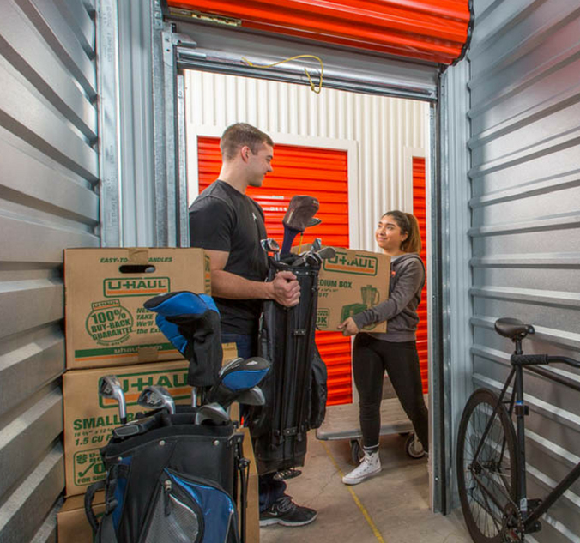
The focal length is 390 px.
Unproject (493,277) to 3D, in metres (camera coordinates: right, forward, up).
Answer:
(1.06, 2.02, -0.03)

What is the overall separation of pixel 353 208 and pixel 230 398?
297cm

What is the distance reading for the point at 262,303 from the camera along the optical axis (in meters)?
1.91

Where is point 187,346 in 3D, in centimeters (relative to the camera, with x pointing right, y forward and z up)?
(-32, 120, -23)

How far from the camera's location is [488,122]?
6.61 feet

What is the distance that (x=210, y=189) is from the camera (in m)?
1.96

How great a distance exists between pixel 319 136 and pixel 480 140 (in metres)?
1.85

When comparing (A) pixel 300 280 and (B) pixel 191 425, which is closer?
(B) pixel 191 425

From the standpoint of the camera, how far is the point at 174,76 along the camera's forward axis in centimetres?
167

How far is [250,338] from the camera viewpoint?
2008 mm

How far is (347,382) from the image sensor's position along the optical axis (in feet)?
12.7

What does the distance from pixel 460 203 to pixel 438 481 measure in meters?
1.57

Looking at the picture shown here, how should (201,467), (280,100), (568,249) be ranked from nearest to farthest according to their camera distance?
(201,467) → (568,249) → (280,100)

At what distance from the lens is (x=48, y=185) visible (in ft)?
3.66

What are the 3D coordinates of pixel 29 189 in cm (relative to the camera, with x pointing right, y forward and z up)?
(-67, 100, 21)

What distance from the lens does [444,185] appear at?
2117mm

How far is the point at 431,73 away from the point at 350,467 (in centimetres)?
260

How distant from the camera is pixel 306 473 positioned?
271 centimetres

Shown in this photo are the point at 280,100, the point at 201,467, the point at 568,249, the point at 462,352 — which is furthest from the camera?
the point at 280,100

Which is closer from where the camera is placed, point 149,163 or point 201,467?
point 201,467

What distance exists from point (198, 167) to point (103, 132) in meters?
1.87

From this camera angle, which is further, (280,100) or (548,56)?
(280,100)

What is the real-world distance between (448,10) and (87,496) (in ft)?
7.63
